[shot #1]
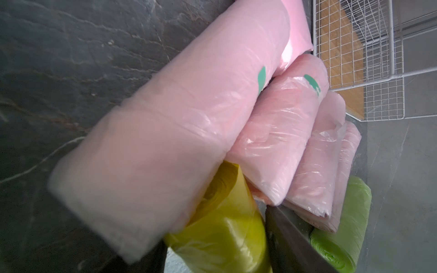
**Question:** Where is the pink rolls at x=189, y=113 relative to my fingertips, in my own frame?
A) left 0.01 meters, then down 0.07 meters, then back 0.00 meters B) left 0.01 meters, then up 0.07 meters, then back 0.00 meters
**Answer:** B

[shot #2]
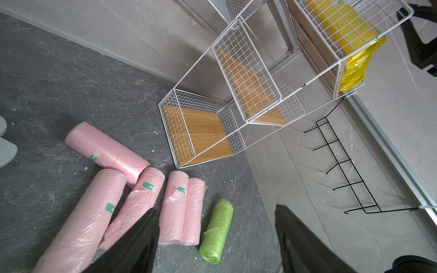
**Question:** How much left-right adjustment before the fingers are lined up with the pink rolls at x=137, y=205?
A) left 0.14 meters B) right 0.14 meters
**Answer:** A

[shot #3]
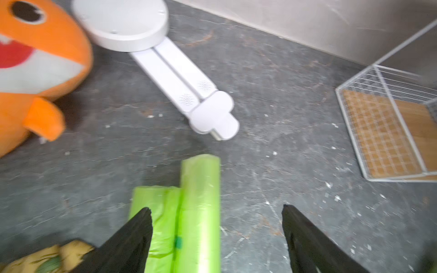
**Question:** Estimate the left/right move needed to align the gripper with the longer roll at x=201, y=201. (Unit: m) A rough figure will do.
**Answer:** left 0.02 meters

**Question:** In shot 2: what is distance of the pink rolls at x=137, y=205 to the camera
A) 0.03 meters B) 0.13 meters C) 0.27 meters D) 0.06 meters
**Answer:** C

